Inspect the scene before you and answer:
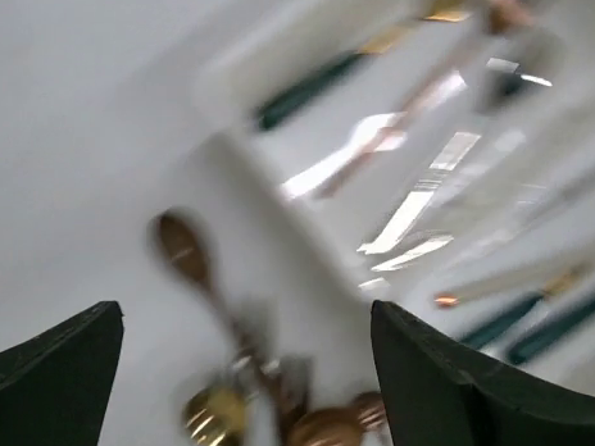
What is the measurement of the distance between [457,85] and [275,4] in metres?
0.134

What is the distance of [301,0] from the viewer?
1.147 ft

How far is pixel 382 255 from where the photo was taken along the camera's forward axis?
1.102 feet

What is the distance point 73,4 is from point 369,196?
238mm

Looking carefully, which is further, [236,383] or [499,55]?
[499,55]

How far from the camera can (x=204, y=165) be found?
1.102 feet

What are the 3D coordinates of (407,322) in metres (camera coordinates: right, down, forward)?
(0.026, 0.024, 0.121)

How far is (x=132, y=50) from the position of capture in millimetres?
338

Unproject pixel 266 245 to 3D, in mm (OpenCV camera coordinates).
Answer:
(-21, 15, 335)

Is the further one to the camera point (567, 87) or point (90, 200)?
point (567, 87)

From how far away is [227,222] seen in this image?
1.095 ft

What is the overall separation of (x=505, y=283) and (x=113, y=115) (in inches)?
11.20

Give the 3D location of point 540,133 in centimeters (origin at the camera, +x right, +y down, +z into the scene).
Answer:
(16.2, -5.9, 35.0)

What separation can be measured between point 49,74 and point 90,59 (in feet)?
0.097

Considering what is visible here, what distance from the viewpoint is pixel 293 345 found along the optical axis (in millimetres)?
330

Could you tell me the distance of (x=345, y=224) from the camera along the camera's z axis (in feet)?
1.103

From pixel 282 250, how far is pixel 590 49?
0.248 meters

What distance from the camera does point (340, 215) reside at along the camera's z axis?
336 millimetres

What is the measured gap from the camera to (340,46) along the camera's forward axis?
330 millimetres

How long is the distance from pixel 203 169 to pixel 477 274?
0.195 metres
